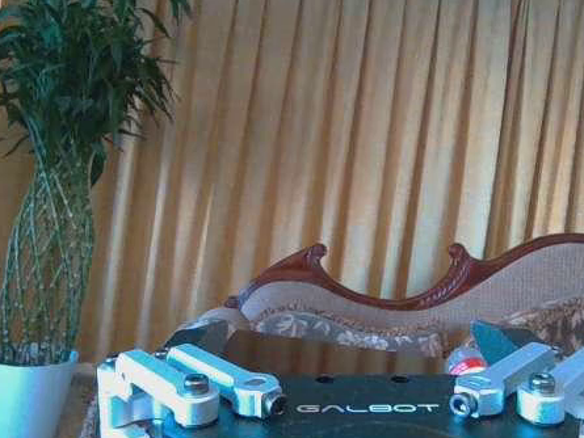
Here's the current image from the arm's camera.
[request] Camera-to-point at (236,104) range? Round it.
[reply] 2.7 m
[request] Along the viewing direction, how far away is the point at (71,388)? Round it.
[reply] 2.5 m
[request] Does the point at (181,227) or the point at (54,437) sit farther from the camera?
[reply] the point at (181,227)
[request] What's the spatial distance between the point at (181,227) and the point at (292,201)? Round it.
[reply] 0.6 m
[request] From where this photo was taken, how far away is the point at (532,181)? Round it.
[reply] 2.6 m
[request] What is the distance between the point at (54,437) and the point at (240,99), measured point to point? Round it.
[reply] 1.7 m
